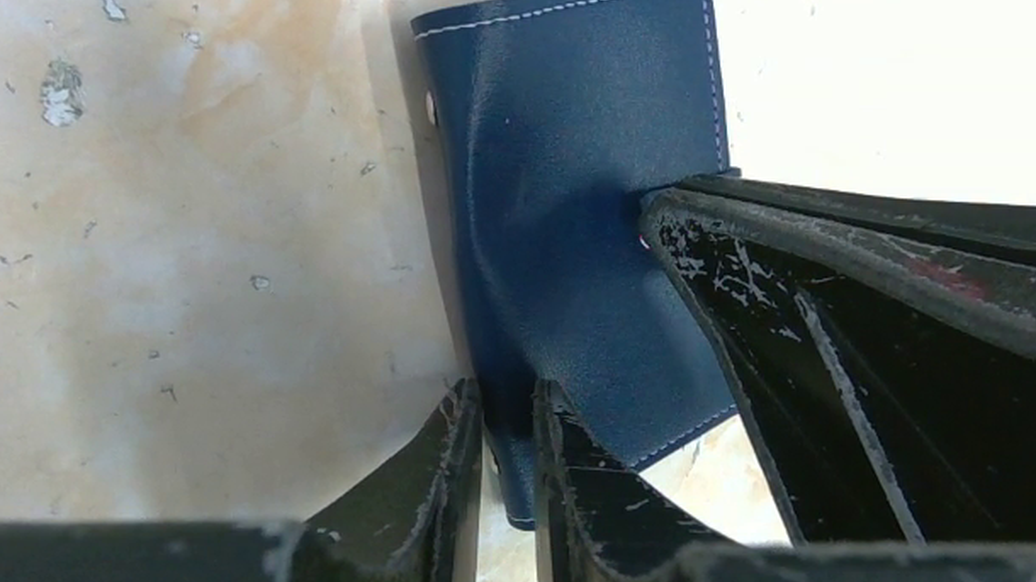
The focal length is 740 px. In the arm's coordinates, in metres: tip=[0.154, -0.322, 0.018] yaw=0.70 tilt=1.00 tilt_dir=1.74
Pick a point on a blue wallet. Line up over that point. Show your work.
Blue wallet: pixel (588, 201)
Spot straight below the gripper: (503, 397)
Gap right in the picture ≈ 0.014 m
Gap up in the picture ≈ 0.039 m
Picture right, in the arm's axes = (cos(yaw), sin(yaw)) = (cos(0.70), sin(0.70)) = (0.765, 0.644)
Picture up, in the arm's axes = (-sin(yaw), cos(yaw)) = (-0.644, 0.765)
Move = gap right · picture right + gap up · picture up = 0.014 · (0.765, 0.644) + 0.039 · (-0.644, 0.765) = (-0.014, 0.039) m
Target = tip + move = (0.154, -0.322) + (-0.014, 0.039) = (0.140, -0.283) m
Length of the move = √((-0.014)² + 0.039²) = 0.041 m
Lined up to begin with (within 0.02 m)? 0.041 ≥ 0.02, so no
